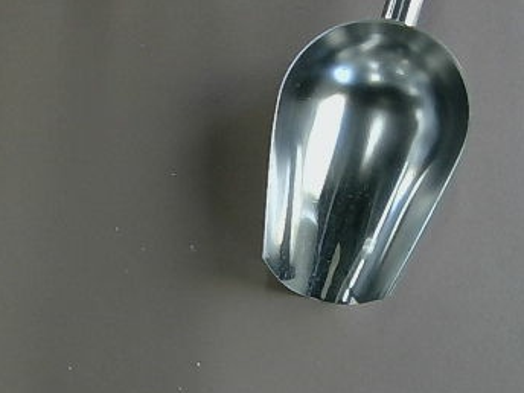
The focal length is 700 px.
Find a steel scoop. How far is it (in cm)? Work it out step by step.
Location: (369, 162)
Edge pixels: (297, 55), (465, 89)
Span in the image = sqrt((465 - 297)^2 + (89 - 55)^2) = 171 px
Actual span: about 8.5 cm
Distance = focal length * actual span / span in the image = 700 * 8.5 / 171 = 34.8 cm
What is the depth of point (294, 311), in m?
0.383
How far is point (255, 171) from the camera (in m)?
0.392
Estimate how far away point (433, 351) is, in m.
0.377
